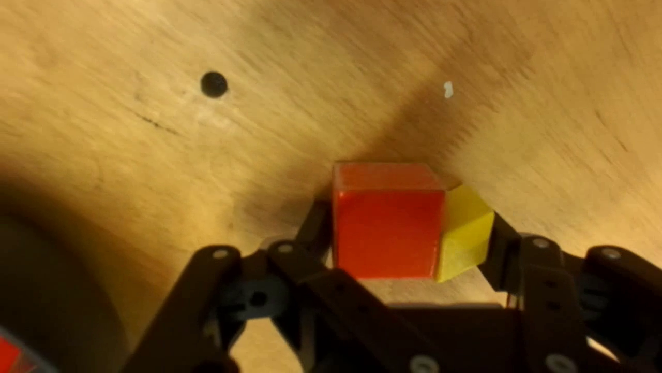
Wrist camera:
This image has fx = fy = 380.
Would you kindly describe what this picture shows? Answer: A black gripper has its fingers around a red block and a yellow block on a wooden surface, with part of a dark rounded object at the lower left.
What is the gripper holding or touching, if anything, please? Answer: A red block and a yellow block.
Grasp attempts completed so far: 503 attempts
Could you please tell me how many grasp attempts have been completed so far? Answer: So far, 503 grasp attempts have been completed.
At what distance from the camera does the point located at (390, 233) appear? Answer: 0.133 metres
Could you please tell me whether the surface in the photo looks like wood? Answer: Yes, it does.
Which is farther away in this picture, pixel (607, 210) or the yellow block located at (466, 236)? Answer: pixel (607, 210)
